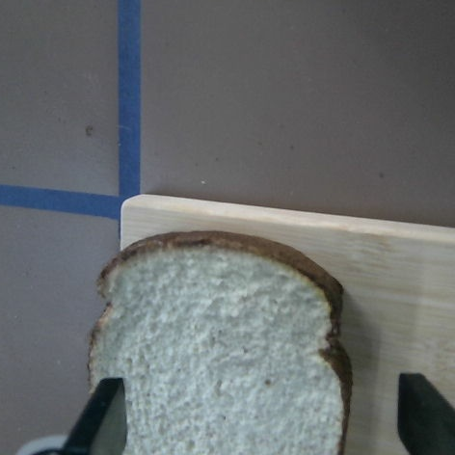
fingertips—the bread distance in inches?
roughly 1 in
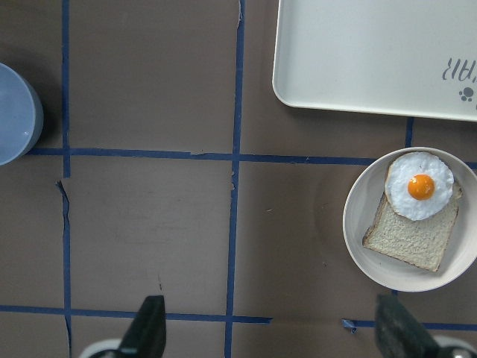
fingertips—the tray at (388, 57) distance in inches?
roughly 17 in
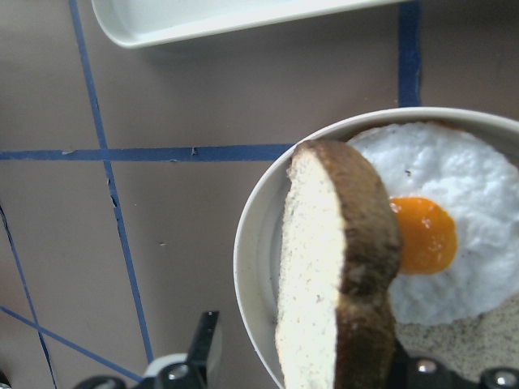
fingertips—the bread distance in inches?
roughly 3 in
